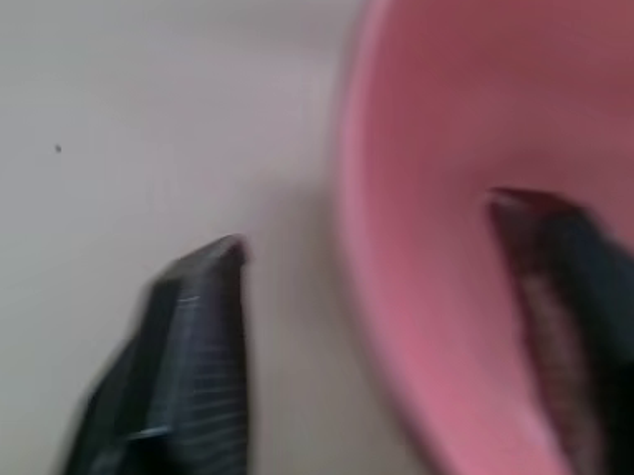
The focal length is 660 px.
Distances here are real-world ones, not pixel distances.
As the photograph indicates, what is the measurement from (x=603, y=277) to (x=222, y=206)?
0.232ft

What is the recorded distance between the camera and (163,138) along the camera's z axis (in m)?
0.127

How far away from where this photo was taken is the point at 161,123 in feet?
0.420

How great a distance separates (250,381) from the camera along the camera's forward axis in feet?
0.301

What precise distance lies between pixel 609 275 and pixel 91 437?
0.194 ft

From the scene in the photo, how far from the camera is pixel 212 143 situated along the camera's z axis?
127 mm

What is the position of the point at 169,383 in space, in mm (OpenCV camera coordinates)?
(-16, 16, 70)

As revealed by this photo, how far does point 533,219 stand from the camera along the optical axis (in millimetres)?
87

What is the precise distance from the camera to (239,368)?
8.8 cm

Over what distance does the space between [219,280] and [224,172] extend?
0.147 feet

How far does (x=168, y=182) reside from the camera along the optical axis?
126mm

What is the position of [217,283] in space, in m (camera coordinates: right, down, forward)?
(-0.013, 0.006, 0.084)

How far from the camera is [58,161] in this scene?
12.5cm

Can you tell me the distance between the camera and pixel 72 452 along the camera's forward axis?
6.8cm

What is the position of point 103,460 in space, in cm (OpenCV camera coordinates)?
(-2.1, 2.2, 6.4)
